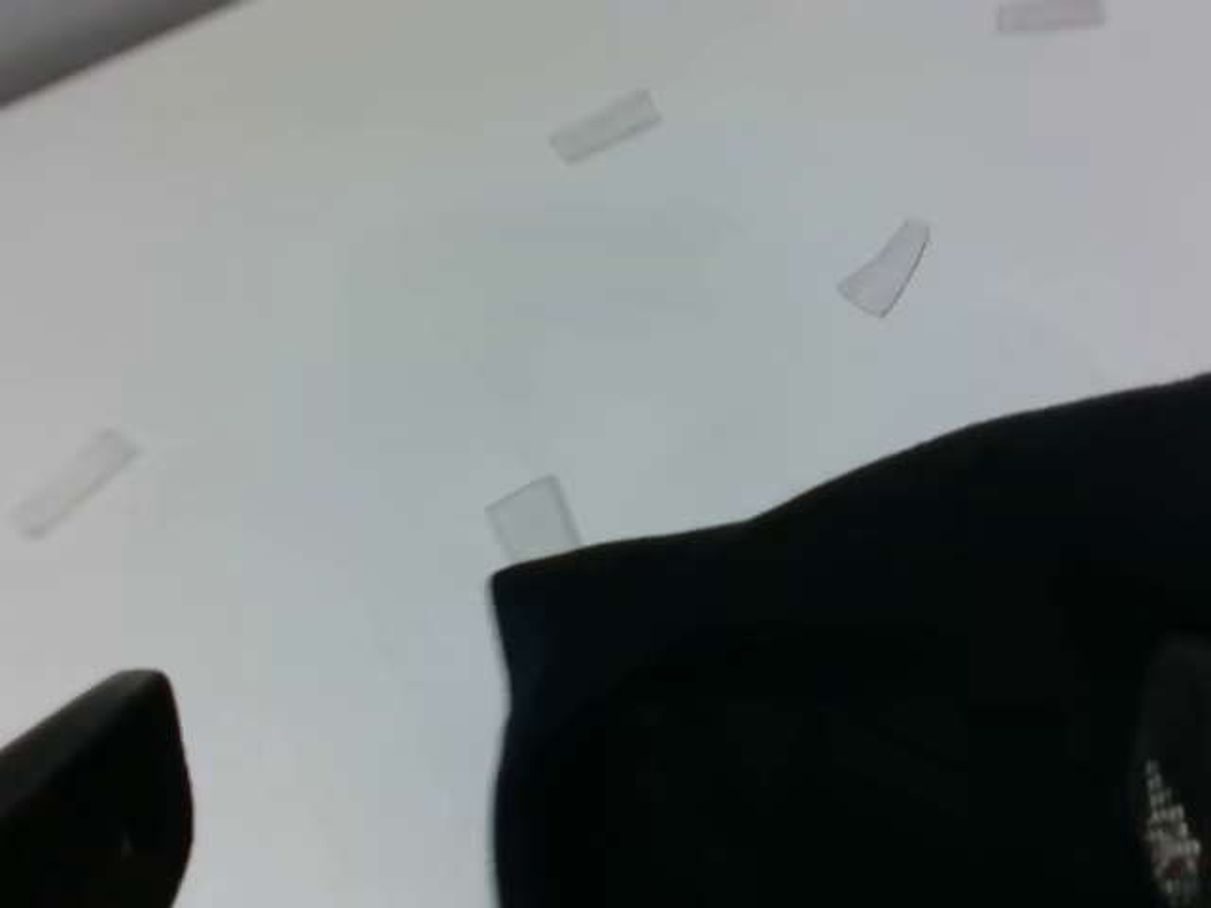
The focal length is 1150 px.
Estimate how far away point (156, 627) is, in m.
0.25
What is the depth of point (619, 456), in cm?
26.2
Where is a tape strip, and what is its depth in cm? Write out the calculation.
Position in the image: (532, 513)
Edge pixels: (497, 537), (569, 509)
Size in pixels = √((569 − 497)² + (537 − 509)²) = 77 px
Actual size ≈ 1.7 cm
Depth = focal length × actual size ÷ size in pixels = 1150 × 1.7 ÷ 77 = 25.4 cm
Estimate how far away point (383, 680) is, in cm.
23.7
